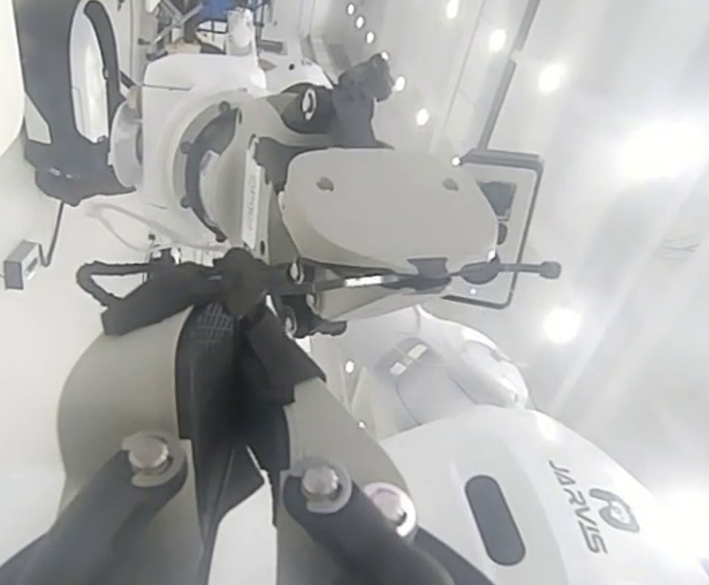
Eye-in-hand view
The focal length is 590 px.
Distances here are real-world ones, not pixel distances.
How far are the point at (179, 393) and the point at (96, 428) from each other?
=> ~1.9 cm
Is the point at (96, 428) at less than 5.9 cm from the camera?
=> Nope
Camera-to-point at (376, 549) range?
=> ~8.0 cm
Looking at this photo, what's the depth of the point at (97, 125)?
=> ~226.1 cm
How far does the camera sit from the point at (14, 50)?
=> ~67.2 cm
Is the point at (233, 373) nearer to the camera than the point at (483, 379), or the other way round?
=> The point at (233, 373)
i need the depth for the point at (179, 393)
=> ~10.6 cm
